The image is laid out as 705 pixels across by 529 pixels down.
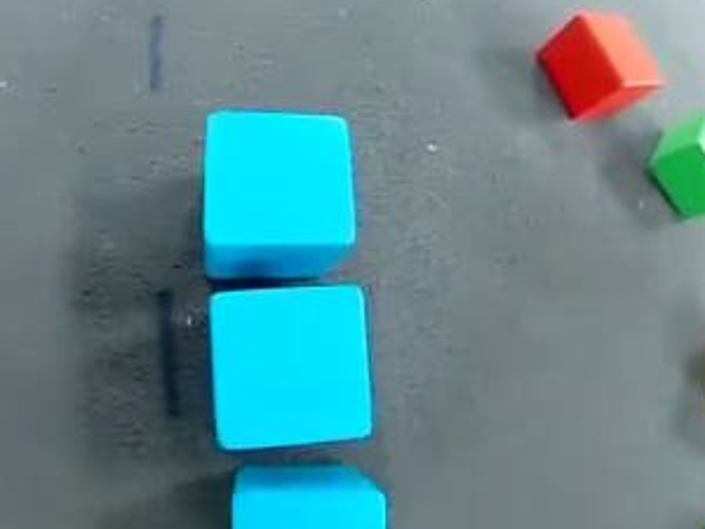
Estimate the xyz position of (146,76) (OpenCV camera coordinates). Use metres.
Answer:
(-0.058, -0.057, 0.129)

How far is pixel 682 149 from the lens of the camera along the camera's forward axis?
0.518ft

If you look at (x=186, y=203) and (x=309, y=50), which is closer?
(x=186, y=203)

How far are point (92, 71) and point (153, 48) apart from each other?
0.019m

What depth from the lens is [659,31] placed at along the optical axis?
0.215 m

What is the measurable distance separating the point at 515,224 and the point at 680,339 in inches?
3.43

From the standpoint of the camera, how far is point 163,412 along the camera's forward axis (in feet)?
0.355

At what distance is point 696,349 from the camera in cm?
16.4

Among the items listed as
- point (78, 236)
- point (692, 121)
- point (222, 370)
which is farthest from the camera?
point (692, 121)

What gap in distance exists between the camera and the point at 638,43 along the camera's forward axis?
152 millimetres

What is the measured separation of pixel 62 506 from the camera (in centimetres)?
9.5

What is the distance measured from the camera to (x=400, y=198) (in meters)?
0.139

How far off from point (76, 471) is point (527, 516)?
0.414ft

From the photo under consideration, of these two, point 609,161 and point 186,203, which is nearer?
point 186,203

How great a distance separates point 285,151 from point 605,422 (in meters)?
0.128

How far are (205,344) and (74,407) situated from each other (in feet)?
0.121

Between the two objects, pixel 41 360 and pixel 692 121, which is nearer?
pixel 41 360

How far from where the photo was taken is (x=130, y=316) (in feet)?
0.366

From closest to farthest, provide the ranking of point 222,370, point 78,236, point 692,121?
point 222,370
point 78,236
point 692,121

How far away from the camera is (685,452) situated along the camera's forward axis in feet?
0.496

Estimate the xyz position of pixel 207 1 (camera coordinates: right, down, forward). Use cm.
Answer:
(-4.4, -8.8, 14.1)

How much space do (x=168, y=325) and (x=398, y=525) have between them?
7.9 centimetres

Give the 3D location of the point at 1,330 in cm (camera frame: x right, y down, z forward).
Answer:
(-8.8, 1.3, 10.1)
